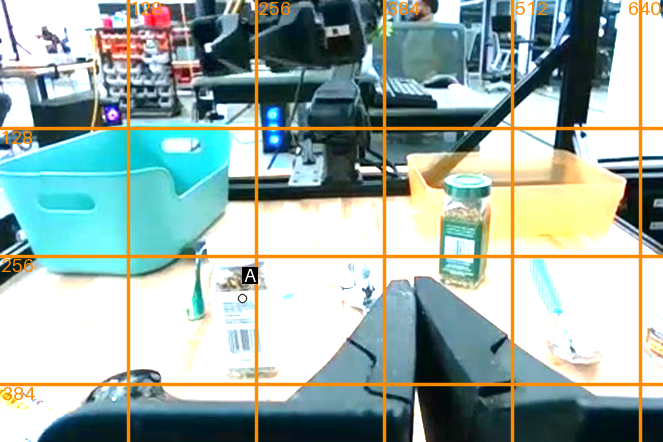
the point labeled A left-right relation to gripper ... left
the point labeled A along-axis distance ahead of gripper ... 19.9 cm
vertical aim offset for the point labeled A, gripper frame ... 11.5 cm down
